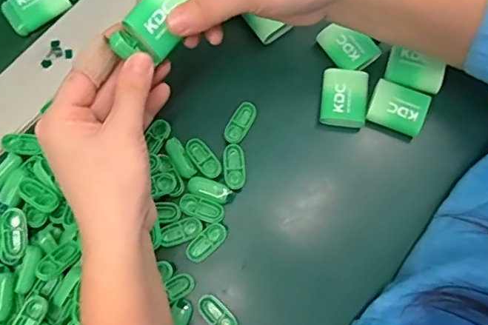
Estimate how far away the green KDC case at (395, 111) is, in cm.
37.6
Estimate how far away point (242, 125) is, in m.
0.378
